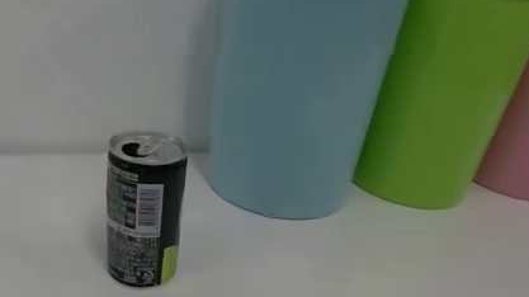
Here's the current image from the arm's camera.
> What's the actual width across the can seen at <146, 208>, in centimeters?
5.0 centimeters
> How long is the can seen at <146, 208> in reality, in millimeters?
111 millimeters
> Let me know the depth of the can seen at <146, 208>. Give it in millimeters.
328 millimeters
